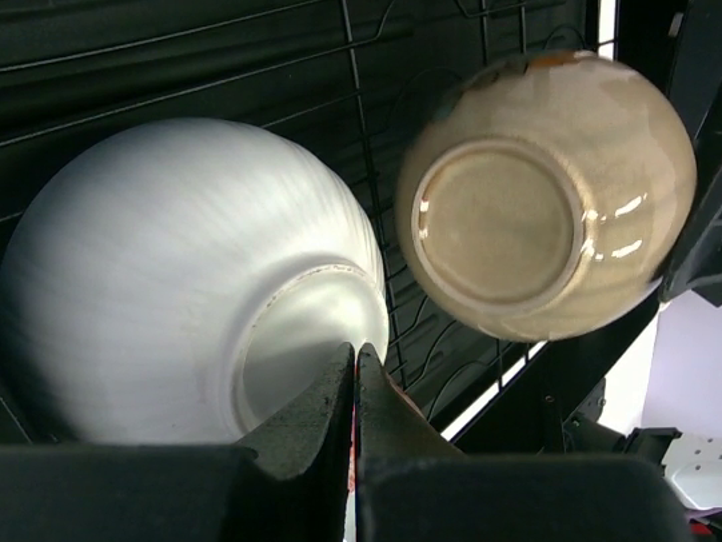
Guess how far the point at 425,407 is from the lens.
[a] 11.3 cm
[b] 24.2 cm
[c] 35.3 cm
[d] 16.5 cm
c
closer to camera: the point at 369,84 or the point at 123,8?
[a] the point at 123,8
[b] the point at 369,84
a
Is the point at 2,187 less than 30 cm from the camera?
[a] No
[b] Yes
b
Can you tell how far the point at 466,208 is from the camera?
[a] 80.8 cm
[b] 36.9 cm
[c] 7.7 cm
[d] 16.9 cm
d
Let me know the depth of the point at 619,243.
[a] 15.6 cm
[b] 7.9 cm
a
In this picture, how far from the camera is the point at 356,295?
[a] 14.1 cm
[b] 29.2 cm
a
